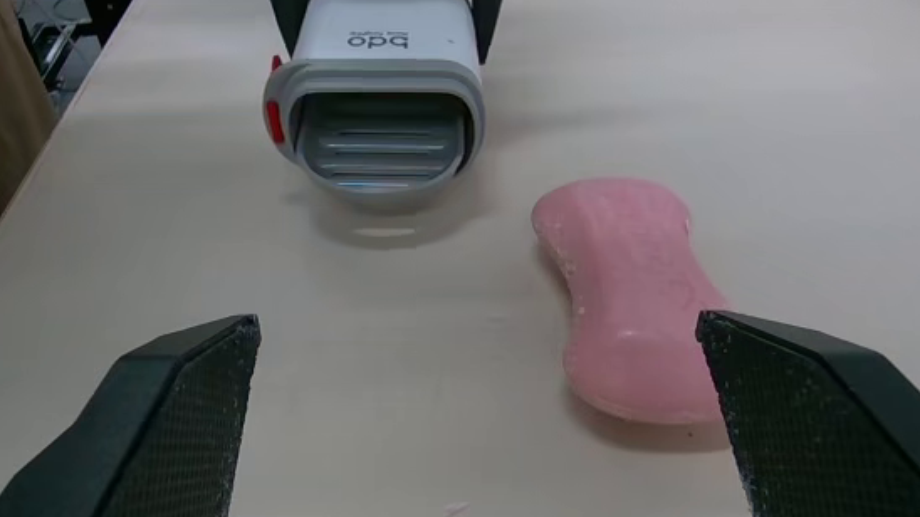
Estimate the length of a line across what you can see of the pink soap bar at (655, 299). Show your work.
Actual size ≈ 3.6 cm
Endpoints: (572, 318), (713, 287)
Size in the image = √((713 − 572)² + (318 − 287)²) = 144 px
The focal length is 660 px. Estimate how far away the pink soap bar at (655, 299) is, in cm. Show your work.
Distance from the camera = focal length × actual size ÷ size in the image = 660 × 3.6 ÷ 144 = 16.5 cm
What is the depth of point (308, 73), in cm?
20.8
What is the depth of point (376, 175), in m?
0.217
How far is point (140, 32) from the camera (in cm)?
39.5
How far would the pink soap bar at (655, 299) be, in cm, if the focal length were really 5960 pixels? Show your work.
Distance from the camera = focal length × actual size ÷ size in the image = 5960 × 3.6 ÷ 144 = 149.0 cm
